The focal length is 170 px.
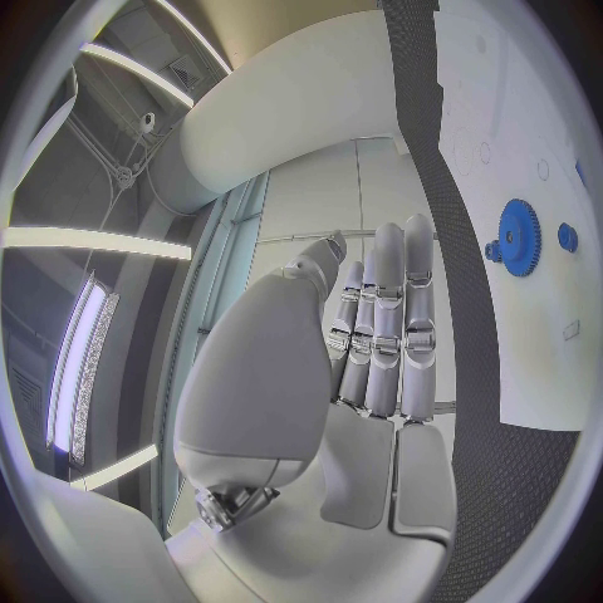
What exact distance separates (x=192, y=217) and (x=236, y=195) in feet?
2.08

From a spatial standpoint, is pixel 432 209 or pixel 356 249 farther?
pixel 356 249

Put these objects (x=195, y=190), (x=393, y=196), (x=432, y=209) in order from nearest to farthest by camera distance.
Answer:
(x=432, y=209)
(x=393, y=196)
(x=195, y=190)

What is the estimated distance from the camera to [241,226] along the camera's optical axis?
1.95 metres

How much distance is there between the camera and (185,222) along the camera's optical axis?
5.538ft

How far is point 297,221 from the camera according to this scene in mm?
1326

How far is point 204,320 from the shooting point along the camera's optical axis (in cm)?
167.7

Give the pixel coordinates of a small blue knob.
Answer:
(567, 235)

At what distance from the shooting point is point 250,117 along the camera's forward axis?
827mm

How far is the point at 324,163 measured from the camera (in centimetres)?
130.2

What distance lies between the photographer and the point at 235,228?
2.00 metres

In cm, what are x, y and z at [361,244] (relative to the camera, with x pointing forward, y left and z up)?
(106.5, -37.5, 31.1)

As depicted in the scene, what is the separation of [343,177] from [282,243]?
65.3 centimetres

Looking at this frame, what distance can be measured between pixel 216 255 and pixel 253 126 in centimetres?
127.5

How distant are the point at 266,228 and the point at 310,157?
2.208ft

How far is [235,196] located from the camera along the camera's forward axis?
202.2 cm

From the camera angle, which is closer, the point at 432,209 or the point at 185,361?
the point at 432,209

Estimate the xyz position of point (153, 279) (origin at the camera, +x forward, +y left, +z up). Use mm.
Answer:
(1399, 1586, 202)
